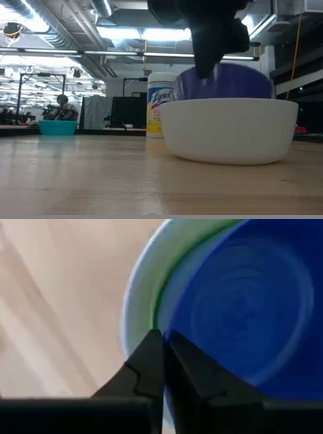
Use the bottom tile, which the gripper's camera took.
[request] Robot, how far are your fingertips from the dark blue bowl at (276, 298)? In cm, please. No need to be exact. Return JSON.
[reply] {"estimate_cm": 9}
